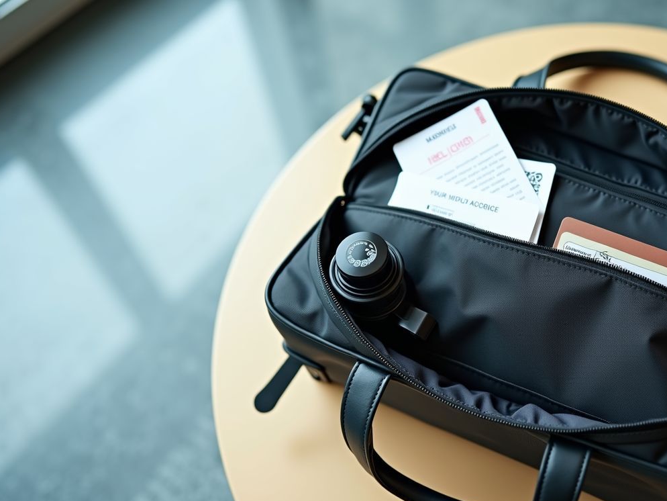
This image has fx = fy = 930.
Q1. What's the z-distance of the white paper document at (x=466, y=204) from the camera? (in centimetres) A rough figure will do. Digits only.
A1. 72

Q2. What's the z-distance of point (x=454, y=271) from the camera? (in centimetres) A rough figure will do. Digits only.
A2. 69

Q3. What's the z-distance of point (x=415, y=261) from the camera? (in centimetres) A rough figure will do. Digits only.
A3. 70

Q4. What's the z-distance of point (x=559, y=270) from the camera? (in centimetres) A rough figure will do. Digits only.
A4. 66

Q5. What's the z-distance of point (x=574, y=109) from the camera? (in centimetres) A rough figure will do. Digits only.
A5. 74

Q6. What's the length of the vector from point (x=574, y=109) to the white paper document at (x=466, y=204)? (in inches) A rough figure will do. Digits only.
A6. 5

